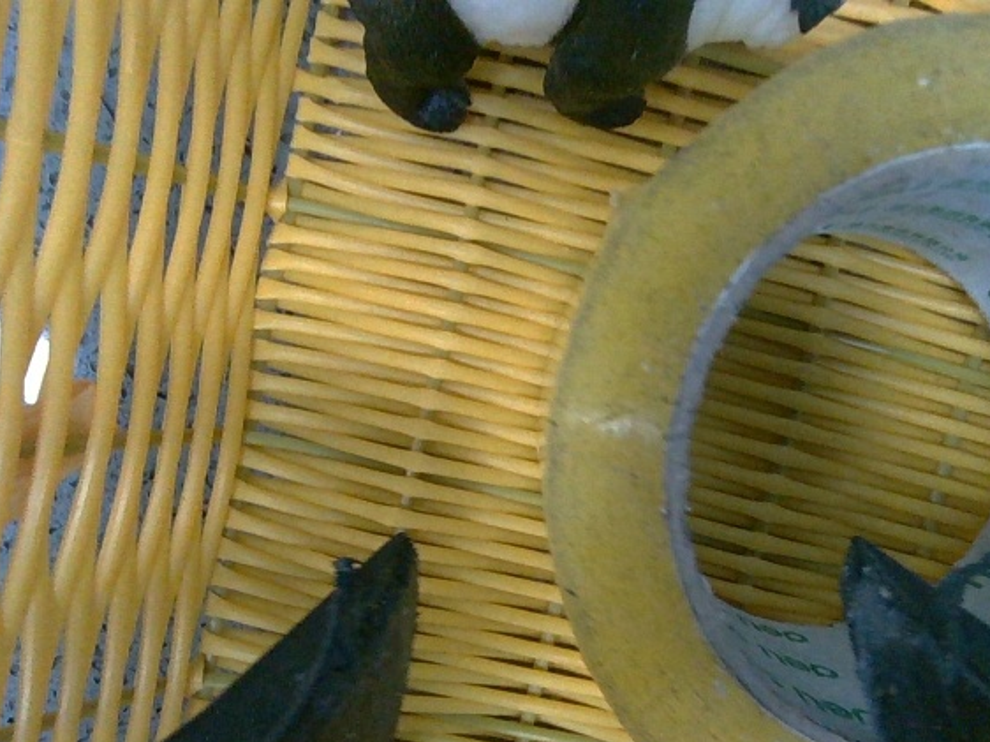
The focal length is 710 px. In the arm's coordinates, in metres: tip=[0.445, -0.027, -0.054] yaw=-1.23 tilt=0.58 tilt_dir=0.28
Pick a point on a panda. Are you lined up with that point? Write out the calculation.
Panda: at (613, 44)
Spot straight below the gripper: (626, 561)
Gap right in the picture ≈ -0.005 m
Gap up in the picture ≈ 0.072 m
Picture right, in the arm's axes = (cos(yaw), sin(yaw)) = (cos(-1.23), sin(-1.23)) = (0.334, -0.942)
Picture up, in the arm's axes = (-sin(yaw), cos(yaw)) = (0.942, 0.334)
Move = gap right × picture right + gap up × picture up = -0.005 × (0.334, -0.942) + 0.072 × (0.942, 0.334) = (0.066, 0.029) m
New position = tip + move = (0.445, -0.027) + (0.066, 0.029) = (0.511, 0.002) m
Distance to move = √(0.066² + 0.029²) = 0.072 m
Lined up (within 0.02 m)? 0.072 ≥ 0.02, so no
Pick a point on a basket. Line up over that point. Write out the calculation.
Basket: at (303, 365)
Spot straight below the gripper: (626, 561)
Gap right in the picture ≈ -0.057 m
Gap up in the picture ≈ 0.031 m
Picture right, in the arm's axes = (cos(yaw), sin(yaw)) = (cos(-1.23), sin(-1.23)) = (0.334, -0.942)
Picture up, in the arm's axes = (-sin(yaw), cos(yaw)) = (0.942, 0.334)
Move = gap right × picture right + gap up × picture up = -0.057 × (0.334, -0.942) + 0.031 × (0.942, 0.334) = (0.010, 0.064) m
New position = tip + move = (0.445, -0.027) + (0.010, 0.064) = (0.455, 0.037) m
Distance to move = √(0.010² + 0.064²) = 0.065 m
Lined up before the move (within 0.02 m)? 0.065 ≥ 0.02, so no
